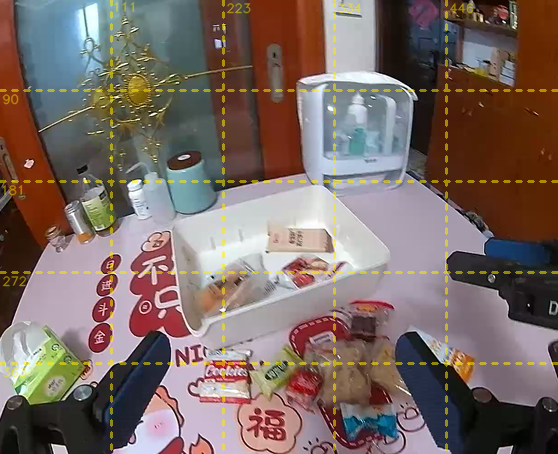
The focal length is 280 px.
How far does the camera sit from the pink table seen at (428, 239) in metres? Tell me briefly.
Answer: 0.55 m from the camera.
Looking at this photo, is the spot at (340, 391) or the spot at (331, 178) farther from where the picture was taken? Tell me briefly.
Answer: the spot at (331, 178)
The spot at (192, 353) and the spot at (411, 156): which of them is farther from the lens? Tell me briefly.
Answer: It's the spot at (411, 156).
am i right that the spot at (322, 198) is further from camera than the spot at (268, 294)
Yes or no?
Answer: Yes
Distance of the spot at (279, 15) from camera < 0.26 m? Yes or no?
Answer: No
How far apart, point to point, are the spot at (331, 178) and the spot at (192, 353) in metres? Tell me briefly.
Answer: I'd say 0.49 m.
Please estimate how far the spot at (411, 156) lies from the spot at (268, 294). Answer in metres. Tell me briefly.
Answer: Best guess: 2.83 m.
